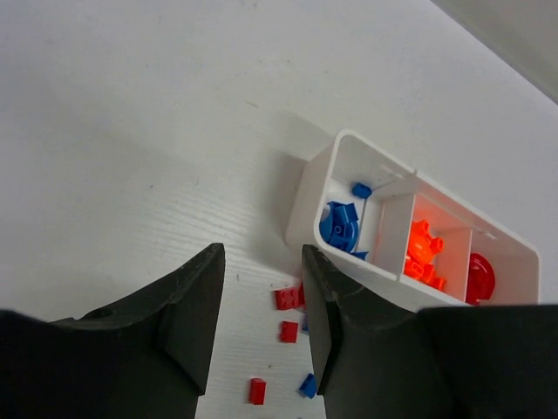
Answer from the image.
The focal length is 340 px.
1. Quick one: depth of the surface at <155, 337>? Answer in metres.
0.067 m
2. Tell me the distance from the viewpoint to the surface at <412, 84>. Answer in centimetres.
40.8 cm
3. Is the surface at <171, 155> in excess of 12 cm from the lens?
yes
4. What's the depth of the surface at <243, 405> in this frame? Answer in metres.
0.247 m
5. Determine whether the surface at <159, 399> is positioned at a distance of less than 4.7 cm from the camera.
no
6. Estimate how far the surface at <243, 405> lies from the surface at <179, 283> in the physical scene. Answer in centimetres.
19.2 cm
